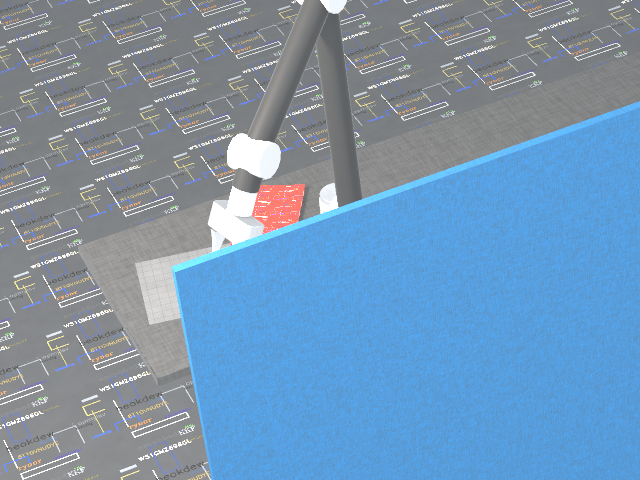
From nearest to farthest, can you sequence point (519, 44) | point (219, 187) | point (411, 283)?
point (411, 283)
point (219, 187)
point (519, 44)

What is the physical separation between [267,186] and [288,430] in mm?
946

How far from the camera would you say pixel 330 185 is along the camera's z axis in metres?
4.975

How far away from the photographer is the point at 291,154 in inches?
252.40

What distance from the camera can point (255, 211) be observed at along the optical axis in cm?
508.3

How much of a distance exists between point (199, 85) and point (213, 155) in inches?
15.93

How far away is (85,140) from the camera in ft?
21.614

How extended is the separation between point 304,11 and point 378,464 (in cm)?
99.9

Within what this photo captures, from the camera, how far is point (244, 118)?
6.593 meters

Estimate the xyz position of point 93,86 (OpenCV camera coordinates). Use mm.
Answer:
(-742, -503, 6831)

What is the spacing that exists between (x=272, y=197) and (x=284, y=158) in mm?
1286

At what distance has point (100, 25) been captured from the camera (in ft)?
23.389

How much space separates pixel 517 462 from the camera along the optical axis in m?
4.732

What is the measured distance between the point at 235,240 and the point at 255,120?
0.250m

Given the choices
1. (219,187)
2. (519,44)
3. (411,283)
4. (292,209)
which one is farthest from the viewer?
(519,44)

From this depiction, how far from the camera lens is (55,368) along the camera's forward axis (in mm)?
5727

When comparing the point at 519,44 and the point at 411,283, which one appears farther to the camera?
the point at 519,44

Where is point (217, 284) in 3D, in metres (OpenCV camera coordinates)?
(-0.201, 0.087, 4.086)

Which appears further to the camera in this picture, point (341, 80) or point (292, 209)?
point (292, 209)

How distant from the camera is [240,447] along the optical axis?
4.349m

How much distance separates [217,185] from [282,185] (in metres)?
1.188

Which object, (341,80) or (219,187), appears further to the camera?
(219,187)

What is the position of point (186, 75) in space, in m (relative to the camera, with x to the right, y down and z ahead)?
(-0.437, -0.538, 6.825)
